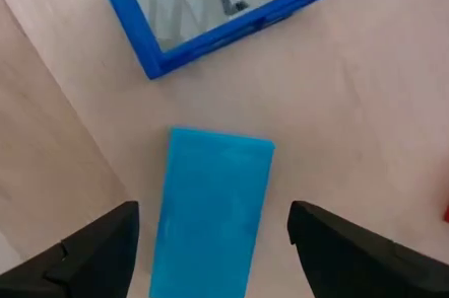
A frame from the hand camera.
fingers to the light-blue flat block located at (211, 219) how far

Looks like 0.4 centimeters.

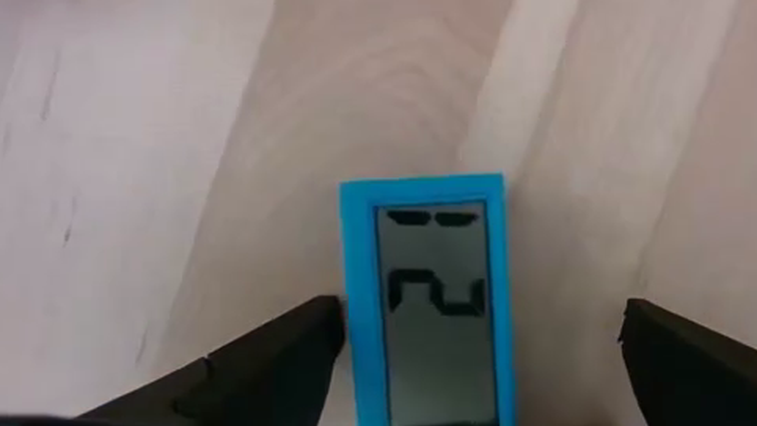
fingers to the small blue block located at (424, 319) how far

Looks like 1.6 centimeters.

